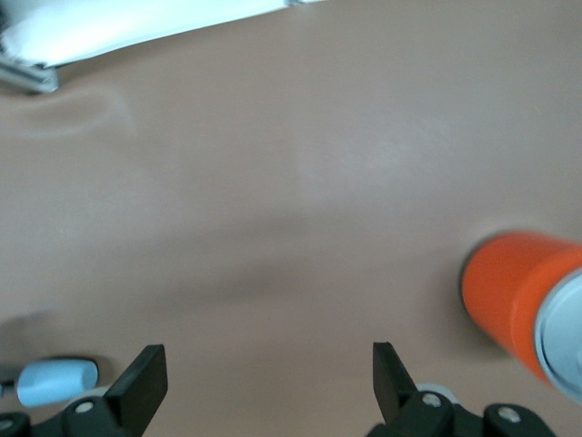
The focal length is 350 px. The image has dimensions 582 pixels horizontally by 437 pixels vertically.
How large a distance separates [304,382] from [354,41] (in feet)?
1.95

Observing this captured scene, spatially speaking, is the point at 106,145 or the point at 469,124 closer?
the point at 469,124

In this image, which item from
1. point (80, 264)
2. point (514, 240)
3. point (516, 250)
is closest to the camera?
point (516, 250)

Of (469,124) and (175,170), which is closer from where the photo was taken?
(469,124)

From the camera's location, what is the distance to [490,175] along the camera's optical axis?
0.56 meters

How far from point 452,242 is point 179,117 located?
0.51m

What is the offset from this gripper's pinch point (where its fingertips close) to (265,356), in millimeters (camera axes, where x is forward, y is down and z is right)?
(479, 190, -41)

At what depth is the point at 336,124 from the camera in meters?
0.58

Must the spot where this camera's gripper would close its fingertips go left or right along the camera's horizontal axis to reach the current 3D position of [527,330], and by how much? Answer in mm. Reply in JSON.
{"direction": "right", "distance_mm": 277}

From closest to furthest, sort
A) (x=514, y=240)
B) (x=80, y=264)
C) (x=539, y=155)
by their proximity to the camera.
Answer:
(x=514, y=240)
(x=539, y=155)
(x=80, y=264)

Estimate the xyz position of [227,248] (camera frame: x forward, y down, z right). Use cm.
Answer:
(62.8, 5.0, -11.7)

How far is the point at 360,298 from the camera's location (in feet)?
2.00

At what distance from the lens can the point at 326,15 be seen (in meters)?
0.57

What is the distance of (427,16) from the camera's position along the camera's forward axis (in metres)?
0.55

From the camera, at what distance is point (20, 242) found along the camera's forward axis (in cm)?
67.5

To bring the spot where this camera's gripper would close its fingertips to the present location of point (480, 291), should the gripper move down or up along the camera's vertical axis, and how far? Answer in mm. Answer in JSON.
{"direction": "down", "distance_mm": 45}

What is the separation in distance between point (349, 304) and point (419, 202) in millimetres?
211

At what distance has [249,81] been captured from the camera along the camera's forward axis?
59.1 cm

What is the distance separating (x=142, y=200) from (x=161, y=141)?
11.3 centimetres

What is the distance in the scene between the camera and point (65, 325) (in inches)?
26.94

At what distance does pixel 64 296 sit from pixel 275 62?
1.942 feet

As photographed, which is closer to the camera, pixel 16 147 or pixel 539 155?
pixel 539 155

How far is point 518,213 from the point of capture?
22.22 inches

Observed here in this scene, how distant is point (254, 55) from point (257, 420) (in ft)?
2.15

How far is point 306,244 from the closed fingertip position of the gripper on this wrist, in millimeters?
449

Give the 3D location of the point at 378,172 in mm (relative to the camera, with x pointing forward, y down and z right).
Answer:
(583, -79, 142)

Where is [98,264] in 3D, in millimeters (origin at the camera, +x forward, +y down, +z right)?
(661, 84, -368)
